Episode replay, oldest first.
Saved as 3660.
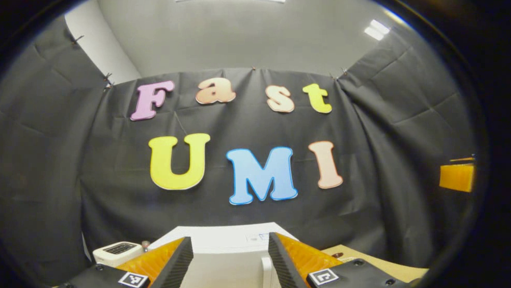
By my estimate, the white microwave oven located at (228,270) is 29.6 cm from the camera.
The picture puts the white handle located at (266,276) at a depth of 30.1 cm.
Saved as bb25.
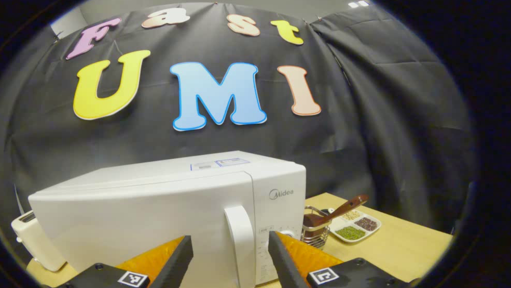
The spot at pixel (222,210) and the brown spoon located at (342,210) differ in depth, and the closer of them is the spot at pixel (222,210).
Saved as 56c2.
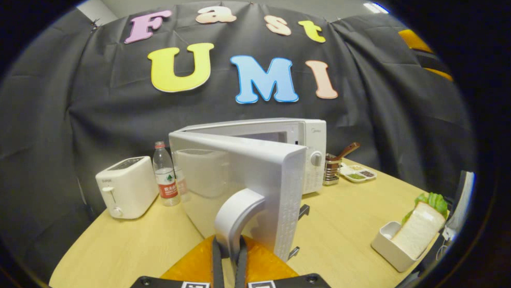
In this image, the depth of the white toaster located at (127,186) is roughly 34.5 cm.
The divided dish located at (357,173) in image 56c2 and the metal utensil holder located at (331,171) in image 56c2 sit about 19.9 cm from each other.
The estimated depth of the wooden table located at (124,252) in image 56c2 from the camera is 21.0 cm.
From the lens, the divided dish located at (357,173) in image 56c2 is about 64.7 cm away.
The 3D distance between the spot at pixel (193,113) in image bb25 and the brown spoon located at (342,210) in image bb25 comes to 53.7 cm.
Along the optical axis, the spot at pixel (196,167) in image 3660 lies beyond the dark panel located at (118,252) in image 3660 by 45.6 cm.
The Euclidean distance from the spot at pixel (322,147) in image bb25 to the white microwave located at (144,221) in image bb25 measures 73.5 cm.
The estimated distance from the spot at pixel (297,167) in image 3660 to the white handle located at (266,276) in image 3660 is 64.5 cm.
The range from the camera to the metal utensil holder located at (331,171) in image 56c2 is 57.6 cm.
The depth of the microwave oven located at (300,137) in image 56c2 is 46.2 cm.
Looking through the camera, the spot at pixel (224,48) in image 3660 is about 214.0 cm away.
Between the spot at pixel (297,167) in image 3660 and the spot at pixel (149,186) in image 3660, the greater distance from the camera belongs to the spot at pixel (297,167) in image 3660.
